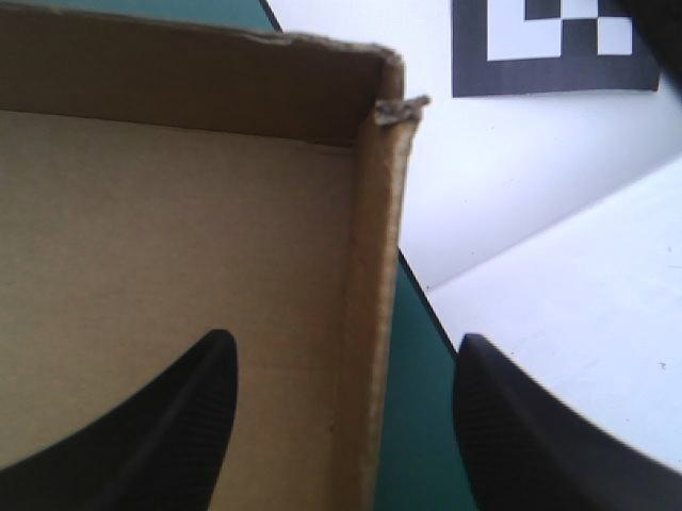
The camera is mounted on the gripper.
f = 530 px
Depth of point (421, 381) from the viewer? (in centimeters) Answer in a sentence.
The camera sees point (421, 381) at a depth of 22.9 cm.

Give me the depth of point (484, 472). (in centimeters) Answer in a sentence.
Point (484, 472) lies at roughly 10.0 cm from the camera.

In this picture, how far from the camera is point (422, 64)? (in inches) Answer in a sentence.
Point (422, 64) appears at a camera distance of 9.3 in.

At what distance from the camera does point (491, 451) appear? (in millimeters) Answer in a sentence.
Relative to the camera, point (491, 451) sits at a depth of 96 mm.

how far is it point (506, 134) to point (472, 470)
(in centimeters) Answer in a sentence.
Measured in 3D, the distance from point (506, 134) to point (472, 470) is 16.7 cm.

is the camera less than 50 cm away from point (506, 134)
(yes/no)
yes

